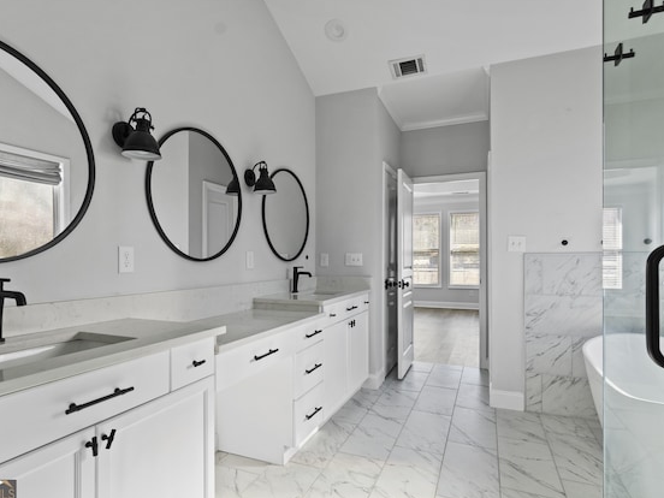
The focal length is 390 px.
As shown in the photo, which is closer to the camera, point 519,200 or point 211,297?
point 211,297

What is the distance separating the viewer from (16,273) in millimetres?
1414

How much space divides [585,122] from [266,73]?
245cm

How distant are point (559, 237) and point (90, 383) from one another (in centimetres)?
318

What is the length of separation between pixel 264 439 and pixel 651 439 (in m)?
1.83

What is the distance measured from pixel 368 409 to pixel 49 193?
256 centimetres

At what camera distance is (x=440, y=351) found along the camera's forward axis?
4.99 metres

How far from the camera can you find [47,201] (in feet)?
4.97

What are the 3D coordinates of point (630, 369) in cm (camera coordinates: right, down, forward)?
(93, 38, 125)

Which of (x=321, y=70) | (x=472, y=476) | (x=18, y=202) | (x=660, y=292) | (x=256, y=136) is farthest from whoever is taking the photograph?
(x=321, y=70)

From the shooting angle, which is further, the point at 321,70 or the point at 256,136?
the point at 321,70

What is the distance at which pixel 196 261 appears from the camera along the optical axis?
2.27 metres

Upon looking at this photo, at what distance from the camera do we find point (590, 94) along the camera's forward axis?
3.01 m

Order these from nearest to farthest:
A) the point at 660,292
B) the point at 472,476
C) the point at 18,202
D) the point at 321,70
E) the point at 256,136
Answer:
the point at 660,292
the point at 18,202
the point at 472,476
the point at 256,136
the point at 321,70

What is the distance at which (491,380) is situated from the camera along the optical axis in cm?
326

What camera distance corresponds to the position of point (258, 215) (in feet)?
9.53

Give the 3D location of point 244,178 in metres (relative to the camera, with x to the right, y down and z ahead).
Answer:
(-0.61, -0.49, 2.75)

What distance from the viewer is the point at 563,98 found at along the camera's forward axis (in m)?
3.08

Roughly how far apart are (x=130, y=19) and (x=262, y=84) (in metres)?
1.20

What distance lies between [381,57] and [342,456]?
9.90ft

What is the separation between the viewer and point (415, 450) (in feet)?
8.02

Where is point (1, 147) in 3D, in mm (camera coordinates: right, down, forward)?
(-1169, -360, 1376)

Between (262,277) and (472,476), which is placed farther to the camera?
(262,277)
